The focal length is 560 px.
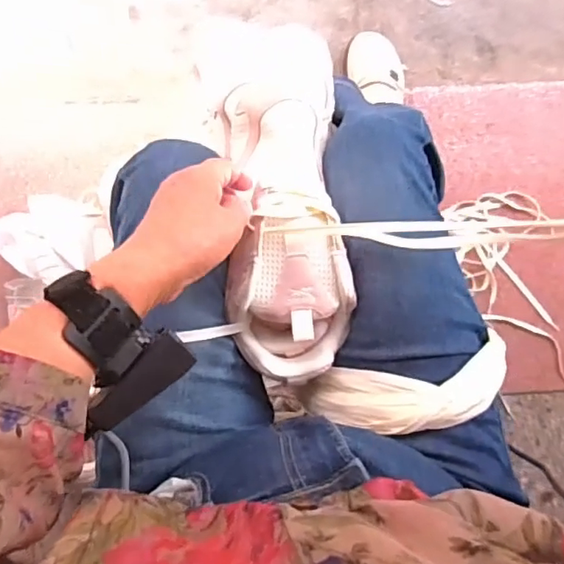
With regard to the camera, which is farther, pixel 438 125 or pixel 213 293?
pixel 438 125

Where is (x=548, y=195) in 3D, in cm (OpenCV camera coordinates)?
(43.8, -14.3, 92.4)

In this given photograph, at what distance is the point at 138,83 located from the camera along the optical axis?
879 mm

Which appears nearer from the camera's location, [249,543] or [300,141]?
[249,543]

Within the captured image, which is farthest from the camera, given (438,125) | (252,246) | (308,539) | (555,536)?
(438,125)

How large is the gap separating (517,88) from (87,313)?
86.6 cm

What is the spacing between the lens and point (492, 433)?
1.474 ft

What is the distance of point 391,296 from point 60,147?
2.187 feet

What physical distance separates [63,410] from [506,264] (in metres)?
0.797

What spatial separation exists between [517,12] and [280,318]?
80.2 centimetres

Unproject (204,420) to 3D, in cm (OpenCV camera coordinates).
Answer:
(-6.1, 10.9, 43.5)

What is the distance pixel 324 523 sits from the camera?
26.2cm

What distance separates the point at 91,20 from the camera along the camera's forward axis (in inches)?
35.25

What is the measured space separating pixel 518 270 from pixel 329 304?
0.600 meters

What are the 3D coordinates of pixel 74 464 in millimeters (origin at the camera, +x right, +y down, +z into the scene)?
(-117, 103, 312)

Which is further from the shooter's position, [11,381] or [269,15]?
[269,15]

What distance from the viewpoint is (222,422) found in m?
0.441

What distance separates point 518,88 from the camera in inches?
36.21

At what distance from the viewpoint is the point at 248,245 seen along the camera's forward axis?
42.7 cm

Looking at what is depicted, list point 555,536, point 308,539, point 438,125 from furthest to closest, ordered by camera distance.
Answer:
point 438,125 → point 555,536 → point 308,539

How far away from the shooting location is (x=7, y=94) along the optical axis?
881 mm

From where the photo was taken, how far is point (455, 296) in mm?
450

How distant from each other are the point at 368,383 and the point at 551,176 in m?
0.653
